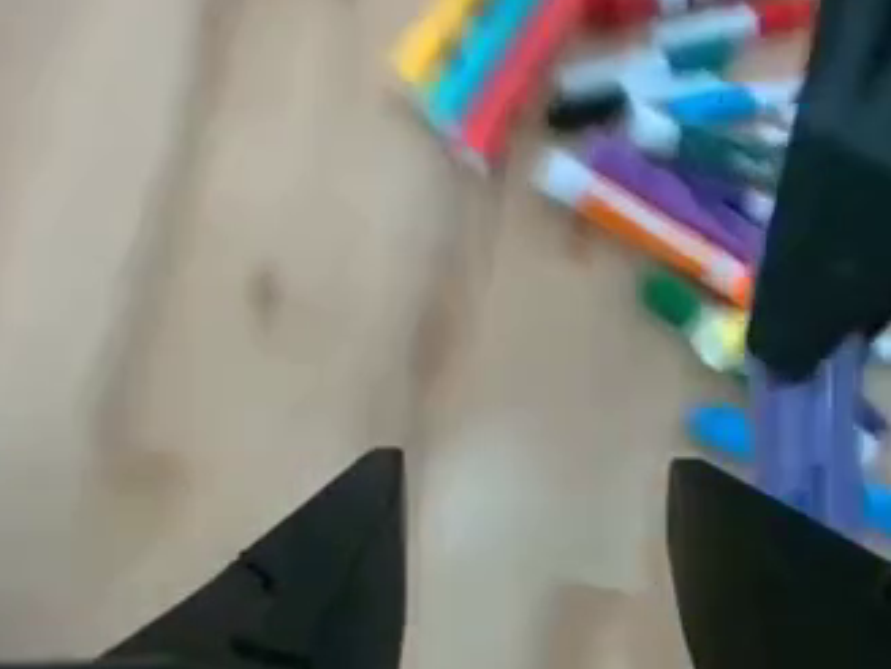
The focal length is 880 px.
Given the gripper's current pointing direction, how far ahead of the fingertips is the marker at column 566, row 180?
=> 26.8 cm more.
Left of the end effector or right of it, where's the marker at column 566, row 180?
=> Right, that's it.
